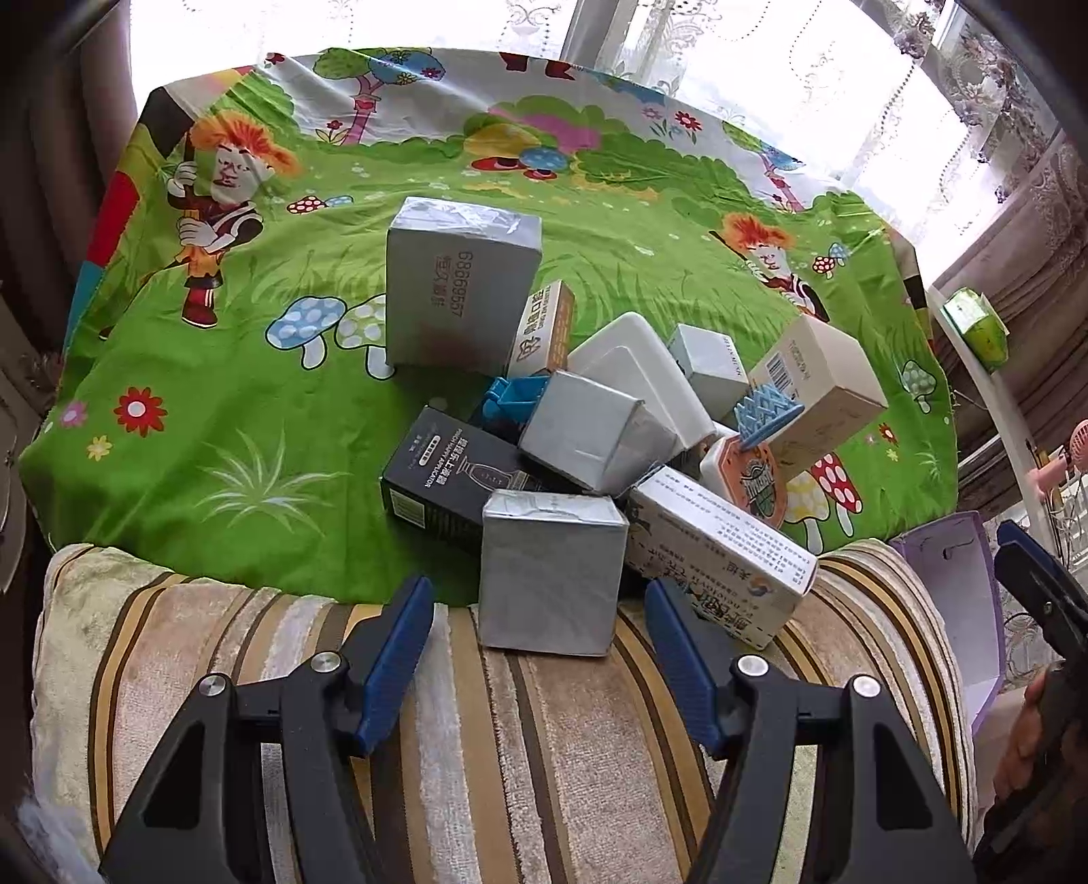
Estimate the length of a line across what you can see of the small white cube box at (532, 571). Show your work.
True span ≈ 4.1 cm
Edge pixels: (481, 567), (619, 579)
Apparent span = √((619 − 481)² + (579 − 567)²) = 139 px
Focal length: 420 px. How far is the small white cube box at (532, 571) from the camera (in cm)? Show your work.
Depth = focal length × true span / apparent span = 420 × 4.1 / 139 = 12.4 cm
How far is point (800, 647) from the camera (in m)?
0.130
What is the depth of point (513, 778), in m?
0.086
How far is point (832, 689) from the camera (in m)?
0.064
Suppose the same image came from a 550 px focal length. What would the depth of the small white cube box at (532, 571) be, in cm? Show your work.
Depth = focal length × true span / apparent span = 550 × 4.1 / 139 = 16.2 cm
